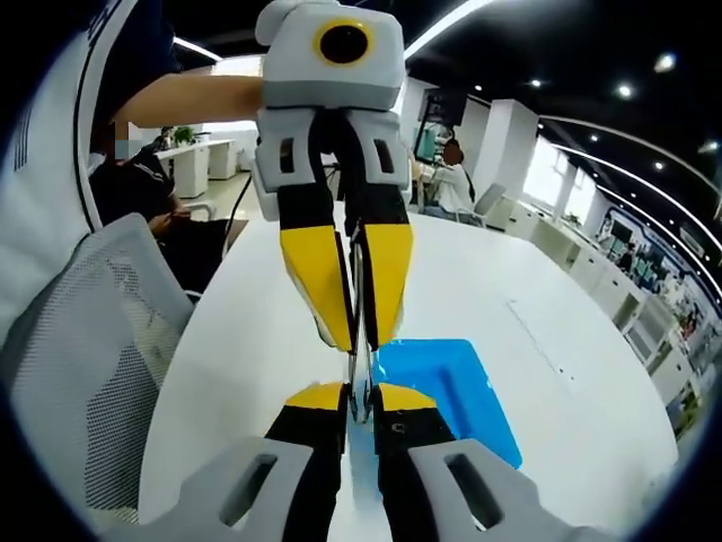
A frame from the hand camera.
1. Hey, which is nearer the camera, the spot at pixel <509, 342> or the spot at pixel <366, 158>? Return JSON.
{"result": "spot at pixel <366, 158>"}
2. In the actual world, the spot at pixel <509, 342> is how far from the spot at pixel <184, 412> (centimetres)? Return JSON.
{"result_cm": 47.4}
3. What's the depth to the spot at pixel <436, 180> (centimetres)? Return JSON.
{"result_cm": 213.1}
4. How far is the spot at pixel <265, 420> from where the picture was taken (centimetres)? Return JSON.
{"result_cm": 18.7}
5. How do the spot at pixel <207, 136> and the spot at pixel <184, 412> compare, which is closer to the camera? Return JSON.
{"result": "spot at pixel <184, 412>"}
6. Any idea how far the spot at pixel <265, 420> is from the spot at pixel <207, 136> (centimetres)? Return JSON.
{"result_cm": 468.0}
